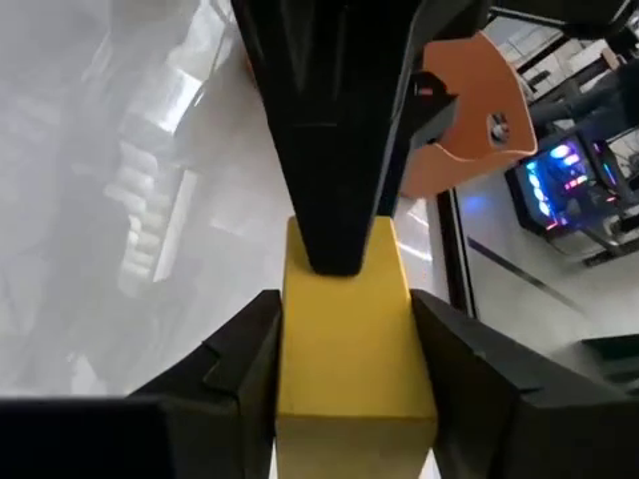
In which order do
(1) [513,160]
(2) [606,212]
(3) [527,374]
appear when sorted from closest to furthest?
1. (3) [527,374]
2. (1) [513,160]
3. (2) [606,212]

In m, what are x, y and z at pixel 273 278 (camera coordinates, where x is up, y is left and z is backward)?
(-0.028, 0.033, -0.307)

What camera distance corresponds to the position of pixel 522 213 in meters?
2.980

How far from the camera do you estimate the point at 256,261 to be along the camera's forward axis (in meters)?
0.303

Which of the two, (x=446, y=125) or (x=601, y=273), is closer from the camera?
(x=446, y=125)

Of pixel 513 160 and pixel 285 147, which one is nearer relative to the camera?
pixel 285 147

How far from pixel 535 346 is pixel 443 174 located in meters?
2.140

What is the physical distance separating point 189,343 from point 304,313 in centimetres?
17.2

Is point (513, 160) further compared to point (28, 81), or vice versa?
point (513, 160)

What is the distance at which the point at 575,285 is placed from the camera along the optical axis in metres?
2.978

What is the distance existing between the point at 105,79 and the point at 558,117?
3587mm

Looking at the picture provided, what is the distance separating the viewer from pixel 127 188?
263mm

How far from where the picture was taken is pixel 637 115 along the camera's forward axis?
267.4 cm

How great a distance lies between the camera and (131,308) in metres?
0.231

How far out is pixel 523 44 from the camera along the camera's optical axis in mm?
3585

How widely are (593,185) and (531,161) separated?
1.537 ft

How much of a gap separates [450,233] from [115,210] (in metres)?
0.352

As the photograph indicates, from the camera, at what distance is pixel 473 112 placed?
52.1cm

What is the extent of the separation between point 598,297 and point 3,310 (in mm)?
3610

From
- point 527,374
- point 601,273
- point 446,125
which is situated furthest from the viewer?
point 601,273

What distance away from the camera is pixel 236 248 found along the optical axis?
11.73 inches

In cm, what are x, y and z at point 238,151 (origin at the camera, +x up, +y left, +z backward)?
(7.0, 6.5, -34.3)

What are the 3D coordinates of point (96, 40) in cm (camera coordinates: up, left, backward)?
(14.4, 16.1, -30.3)
